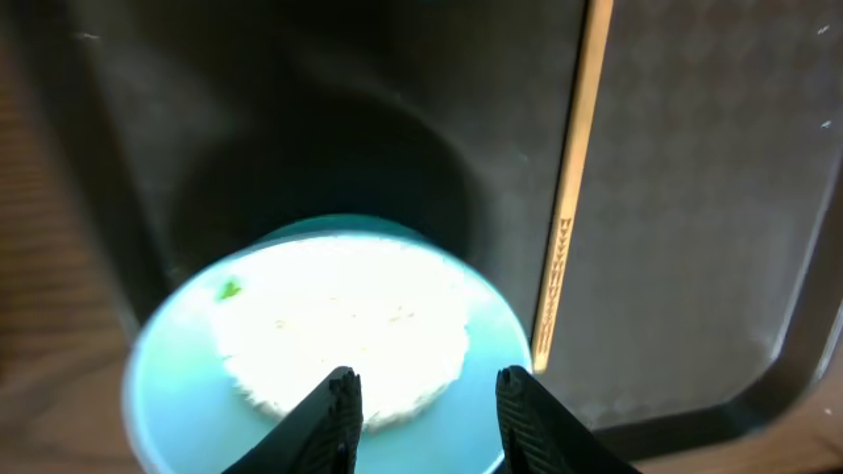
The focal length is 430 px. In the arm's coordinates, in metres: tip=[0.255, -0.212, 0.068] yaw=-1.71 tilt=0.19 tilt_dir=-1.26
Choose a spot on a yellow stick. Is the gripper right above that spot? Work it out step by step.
Yellow stick: at (568, 198)
Going straight down, the gripper lands at: (391, 265)
Error right in the picture ≈ 0.070 m
Error up in the picture ≈ 0.020 m
Picture right, in the arm's axes = (cos(yaw), sin(yaw)) = (cos(-1.71), sin(-1.71)) = (-0.139, -0.990)
Picture up, in the arm's axes = (-sin(yaw), cos(yaw)) = (0.990, -0.139)
Move = error right · picture right + error up · picture up = 0.070 · (-0.139, -0.990) + 0.020 · (0.990, -0.139) = (0.010, -0.072) m
Goal = tip + move = (0.255, -0.212) + (0.010, -0.072) = (0.265, -0.284) m
Length of the move = √(0.010² + (-0.072)²) = 0.073 m
Lined up (within 0.02 m)? 0.073 ≥ 0.02, so no
